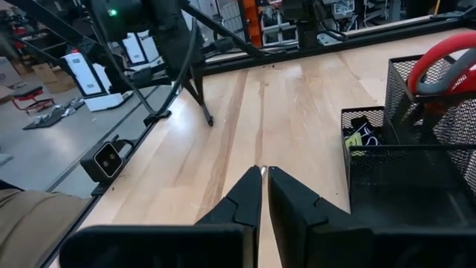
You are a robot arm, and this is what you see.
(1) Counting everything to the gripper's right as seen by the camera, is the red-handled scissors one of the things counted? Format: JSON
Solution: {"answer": "yes"}
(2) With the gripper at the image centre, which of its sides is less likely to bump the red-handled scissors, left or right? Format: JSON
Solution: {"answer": "left"}
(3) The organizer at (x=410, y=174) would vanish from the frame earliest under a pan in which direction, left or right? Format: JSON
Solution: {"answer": "left"}
